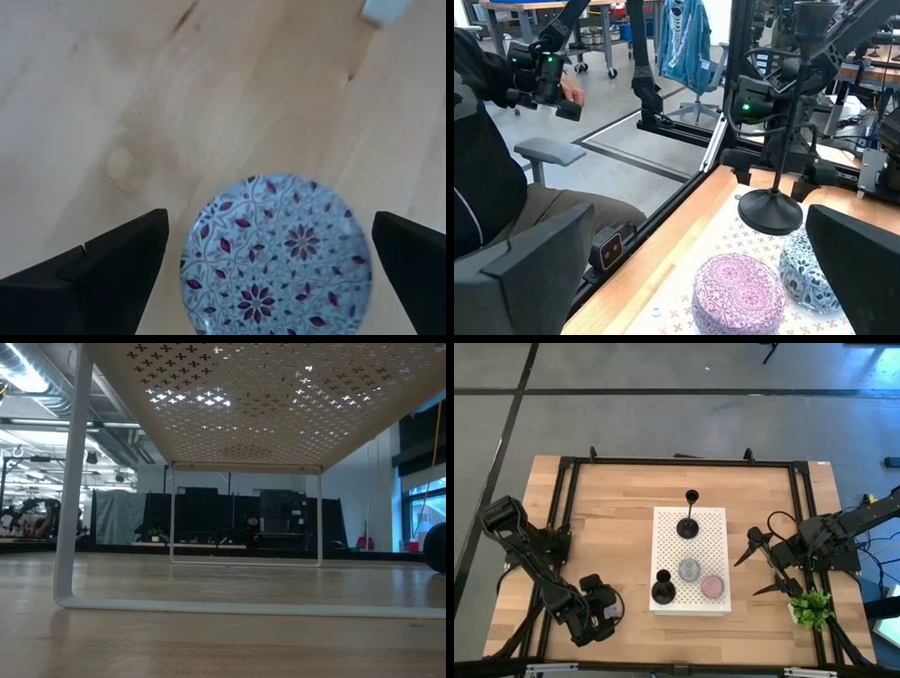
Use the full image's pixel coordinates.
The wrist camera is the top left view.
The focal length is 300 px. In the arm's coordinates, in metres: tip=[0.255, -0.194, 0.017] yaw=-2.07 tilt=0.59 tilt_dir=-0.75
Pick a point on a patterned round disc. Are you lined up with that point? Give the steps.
Patterned round disc: at (277, 256)
Going straight down, the gripper lands at: (269, 223)
Gap right in the picture ≈ -0.001 m
Gap up in the picture ≈ -0.011 m
Picture right, in the arm's axes = (cos(yaw), sin(yaw)) = (cos(-2.07), sin(-2.07)) = (-0.479, -0.878)
Picture up, in the arm's axes = (-sin(yaw), cos(yaw)) = (0.878, -0.479)
Move = gap right * picture right + gap up * picture up = -0.001 * (-0.479, -0.878) + (-0.011) * (0.878, -0.479) = (-0.009, 0.006) m
New position = tip + move = (0.255, -0.194) + (-0.009, 0.006) = (0.246, -0.188) m
Length of the move = sqrt((-0.009)^2 + 0.006^2) = 0.011 m
Lined up (within 0.02 m)? 0.011 < 0.02, so yes
